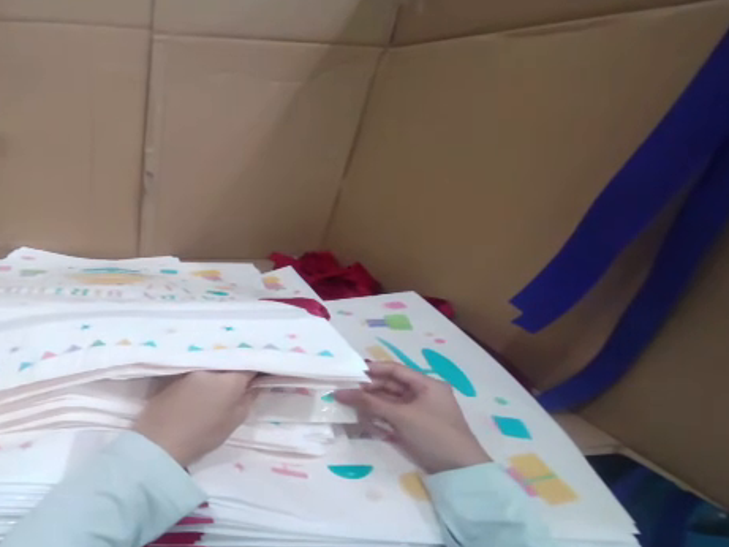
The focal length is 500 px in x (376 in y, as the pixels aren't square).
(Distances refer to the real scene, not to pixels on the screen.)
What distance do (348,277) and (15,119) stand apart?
1.889 feet

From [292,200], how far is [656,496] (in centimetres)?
65.3

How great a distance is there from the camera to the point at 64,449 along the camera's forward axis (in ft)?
0.929

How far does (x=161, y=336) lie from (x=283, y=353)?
0.307 ft

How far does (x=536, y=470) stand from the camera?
0.473 m

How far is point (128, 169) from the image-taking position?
2.372 ft

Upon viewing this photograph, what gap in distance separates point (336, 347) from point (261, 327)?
62 mm

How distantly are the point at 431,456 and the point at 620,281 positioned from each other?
0.295m

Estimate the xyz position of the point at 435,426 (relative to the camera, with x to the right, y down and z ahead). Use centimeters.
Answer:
(4.8, 14.8, 40.7)

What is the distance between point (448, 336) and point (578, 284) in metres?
0.167

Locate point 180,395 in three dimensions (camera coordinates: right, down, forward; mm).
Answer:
(-114, 108, 314)

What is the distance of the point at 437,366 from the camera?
58.6cm

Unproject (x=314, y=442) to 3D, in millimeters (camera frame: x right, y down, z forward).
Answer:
(-35, 176, 401)

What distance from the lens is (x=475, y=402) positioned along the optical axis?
1.738 feet

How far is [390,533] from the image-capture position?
0.363 meters

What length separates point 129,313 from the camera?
394 mm

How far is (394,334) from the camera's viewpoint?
0.643 m

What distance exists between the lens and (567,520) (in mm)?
441
